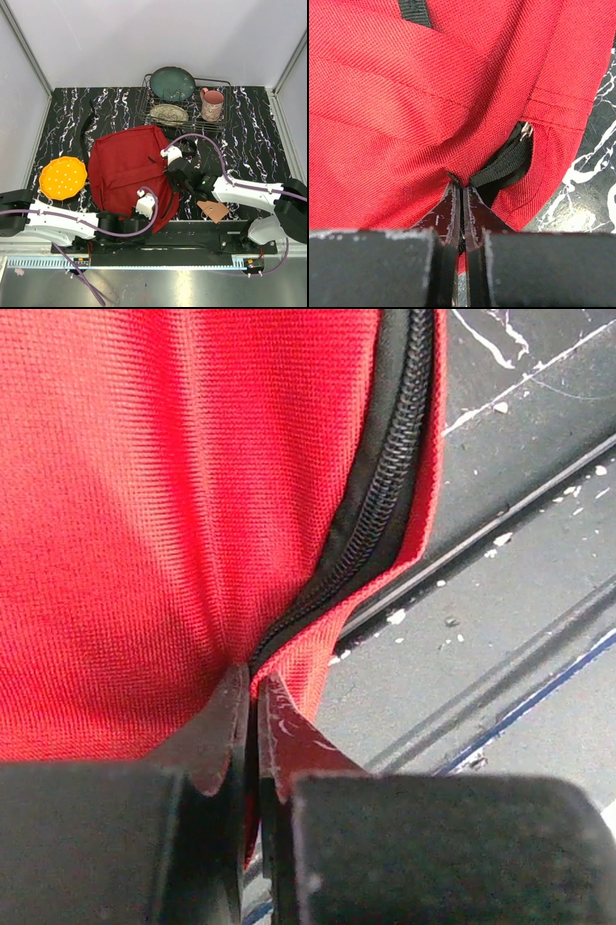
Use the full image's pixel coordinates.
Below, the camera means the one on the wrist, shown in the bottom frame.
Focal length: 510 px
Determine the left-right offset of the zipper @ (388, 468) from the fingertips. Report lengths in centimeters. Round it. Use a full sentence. The side offset from the fingertips to the zipper @ (388, 468) works out to 4 centimeters to the right.
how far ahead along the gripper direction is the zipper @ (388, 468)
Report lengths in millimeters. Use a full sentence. The fingertips would draw level with the zipper @ (388, 468) after a forward move of 44 millimeters.
